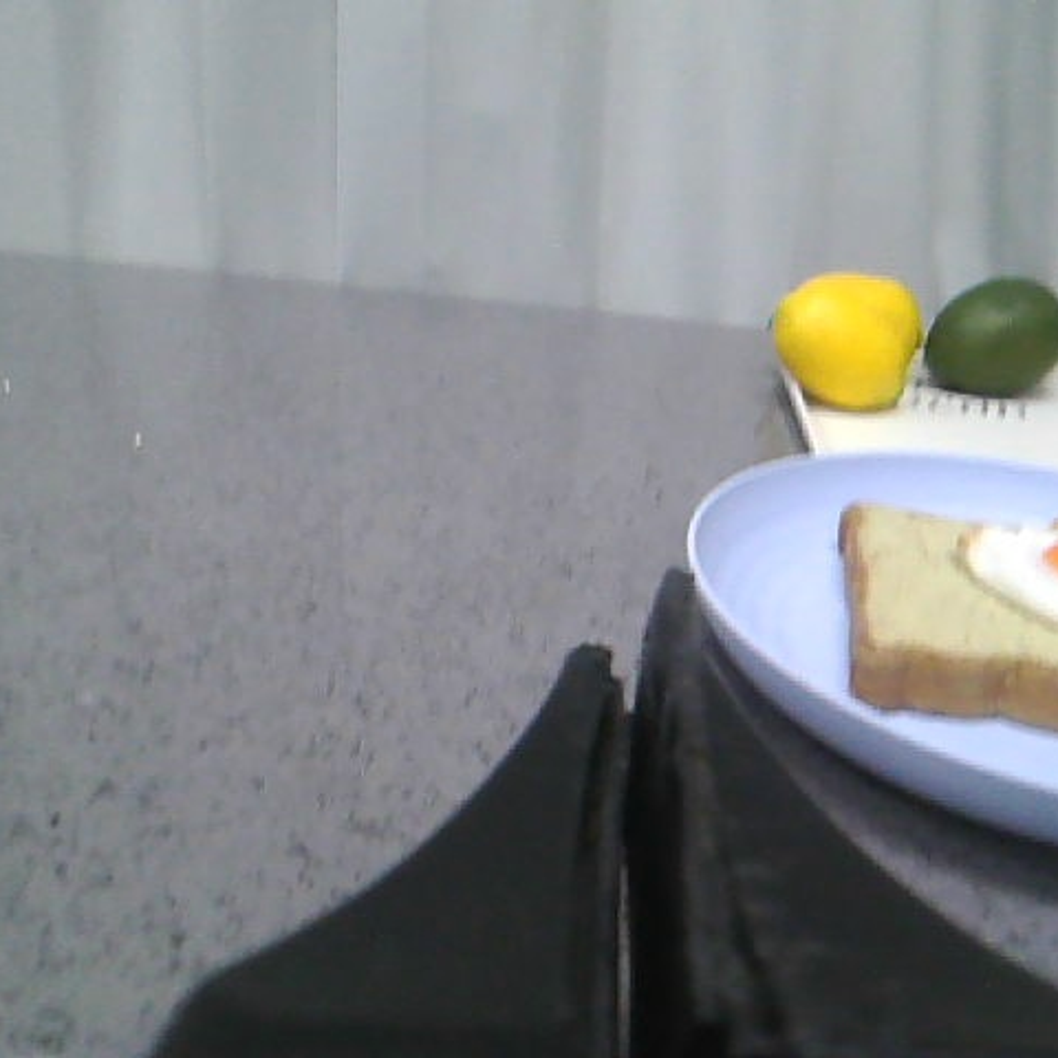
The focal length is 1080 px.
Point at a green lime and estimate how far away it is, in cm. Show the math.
Position in the image: (1003, 331)
Edge pixels: (997, 278), (997, 395)
Size in the image = 395 − 278 = 117 px
Physical size ≈ 6.9 cm
Distance from the camera = focal length × physical size ÷ size in the image = 1080 × 6.9 ÷ 117 = 63.7 cm
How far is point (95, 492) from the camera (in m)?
0.41
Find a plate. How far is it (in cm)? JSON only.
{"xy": [763, 534], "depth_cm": 38.9}
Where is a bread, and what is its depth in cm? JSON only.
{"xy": [940, 644], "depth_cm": 30.4}
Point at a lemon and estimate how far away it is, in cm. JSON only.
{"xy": [847, 329], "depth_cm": 57.2}
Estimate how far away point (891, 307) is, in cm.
60.6
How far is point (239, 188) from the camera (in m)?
0.75
